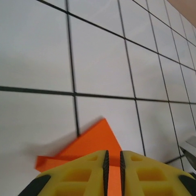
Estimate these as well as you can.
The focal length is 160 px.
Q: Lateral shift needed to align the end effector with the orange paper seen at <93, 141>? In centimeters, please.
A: 2.1 cm to the left.
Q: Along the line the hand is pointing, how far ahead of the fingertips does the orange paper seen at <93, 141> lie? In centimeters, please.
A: 6.2 cm.
